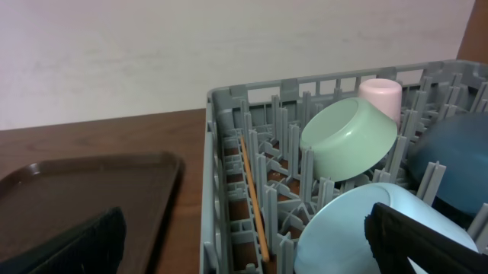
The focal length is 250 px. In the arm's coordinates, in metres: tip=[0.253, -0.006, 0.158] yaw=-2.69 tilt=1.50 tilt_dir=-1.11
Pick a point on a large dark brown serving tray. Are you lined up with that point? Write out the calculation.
Large dark brown serving tray: at (56, 192)
Going straight down, the gripper lands: below the image
Error right in the image ≈ -0.328 m
Error up in the image ≈ 0.239 m
Image right, in the arm's axes = (cos(yaw), sin(yaw)) = (cos(-2.69), sin(-2.69)) = (-0.900, -0.436)
Image up, in the arm's axes = (-sin(yaw), cos(yaw)) = (0.436, -0.900)
Move = error right × image right + error up × image up = -0.328 × (-0.900, -0.436) + 0.239 × (0.436, -0.900) = (0.399, -0.072) m
New position = tip + move = (0.253, -0.006) + (0.399, -0.072) = (0.652, -0.078) m
Distance to move = √(0.399² + (-0.072)²) = 0.405 m
Lined up (within 0.02 m)? 0.405 ≥ 0.02, so no
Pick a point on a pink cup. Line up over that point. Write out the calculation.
Pink cup: at (380, 90)
Going straight down, the gripper lands: below the image
Error right in the image ≈ 0.189 m
Error up in the image ≈ 0.274 m
Image right, in the arm's axes = (cos(yaw), sin(yaw)) = (cos(-2.69), sin(-2.69)) = (-0.900, -0.436)
Image up, in the arm's axes = (-sin(yaw), cos(yaw)) = (0.436, -0.900)
Move = error right × image right + error up × image up = 0.189 × (-0.900, -0.436) + 0.274 × (0.436, -0.900) = (-0.051, -0.329) m
New position = tip + move = (0.253, -0.006) + (-0.051, -0.329) = (0.202, -0.335) m
Distance to move = √((-0.051)² + (-0.329)²) = 0.333 m
Lined up before moving (within 0.02 m)? 0.333 ≥ 0.02, so no
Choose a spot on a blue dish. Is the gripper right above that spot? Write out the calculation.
Blue dish: at (453, 141)
Going straight down, the gripper lands: below the image
Error right in the image ≈ 0.206 m
Error up in the image ≈ 0.150 m
Image right, in the arm's axes = (cos(yaw), sin(yaw)) = (cos(-2.69), sin(-2.69)) = (-0.900, -0.436)
Image up, in the arm's axes = (-sin(yaw), cos(yaw)) = (0.436, -0.900)
Move = error right × image right + error up × image up = 0.206 × (-0.900, -0.436) + 0.150 × (0.436, -0.900) = (-0.120, -0.225) m
New position = tip + move = (0.253, -0.006) + (-0.120, -0.225) = (0.133, -0.231) m
Distance to move = √((-0.120)² + (-0.225)²) = 0.255 m
Lined up (within 0.02 m)? 0.255 ≥ 0.02, so no
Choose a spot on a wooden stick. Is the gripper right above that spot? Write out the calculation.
Wooden stick: at (253, 194)
Going straight down, the gripper lands: below the image
Error right in the image ≈ -0.003 m
Error up in the image ≈ 0.179 m
Image right, in the arm's axes = (cos(yaw), sin(yaw)) = (cos(-2.69), sin(-2.69)) = (-0.900, -0.436)
Image up, in the arm's axes = (-sin(yaw), cos(yaw)) = (0.436, -0.900)
Move = error right × image right + error up × image up = -0.003 × (-0.900, -0.436) + 0.179 × (0.436, -0.900) = (0.081, -0.160) m
New position = tip + move = (0.253, -0.006) + (0.081, -0.160) = (0.334, -0.166) m
Distance to move = √(0.081² + (-0.160)²) = 0.179 m
Lined up (within 0.02 m)? 0.179 ≥ 0.02, so no
